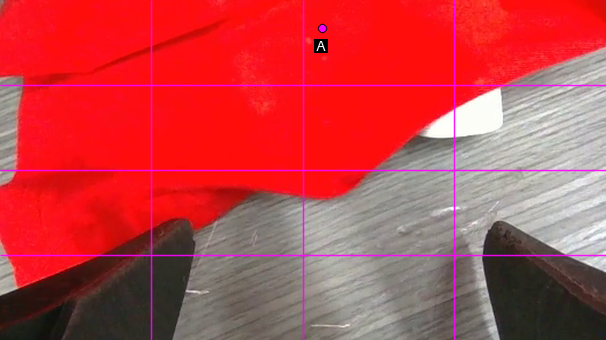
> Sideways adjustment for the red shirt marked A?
left: 0.4 centimeters
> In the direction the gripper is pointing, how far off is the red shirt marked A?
7.6 centimeters
